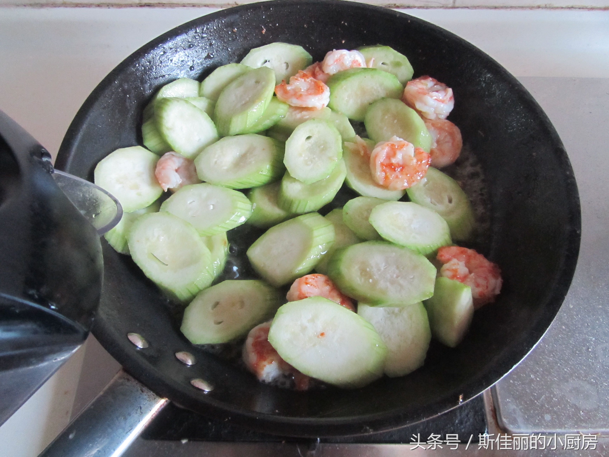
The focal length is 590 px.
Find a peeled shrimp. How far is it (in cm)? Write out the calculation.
Pixel: (269, 359)
Edges: (247, 335), (300, 390)
Size in pixels = √((300 − 247)² + (390 − 335)²) = 76 px
True size ≈ 4.2 cm
Distance from the camera = focal length × true size / size in pixels = 590 × 4.2 / 76 = 32.6 cm
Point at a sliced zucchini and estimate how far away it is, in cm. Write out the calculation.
Pixel: (328, 342)
Edges: (274, 317), (382, 367)
Size in pixels = √((382 − 274)² + (367 − 317)²) = 119 px
True size ≈ 6.2 cm
Distance from the camera = focal length × true size / size in pixels = 590 × 6.2 / 119 = 30.7 cm
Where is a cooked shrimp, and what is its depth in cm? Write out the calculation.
Pixel: (318, 290)
Edges: (292, 284), (350, 298)
Size in pixels = √((350 − 292)² + (298 − 284)²) = 60 px
True size ≈ 3.4 cm
Distance from the camera = focal length × true size / size in pixels = 590 × 3.4 / 60 = 33.4 cm
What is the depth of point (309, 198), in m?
0.35
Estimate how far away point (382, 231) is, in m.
0.34
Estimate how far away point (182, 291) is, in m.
0.34
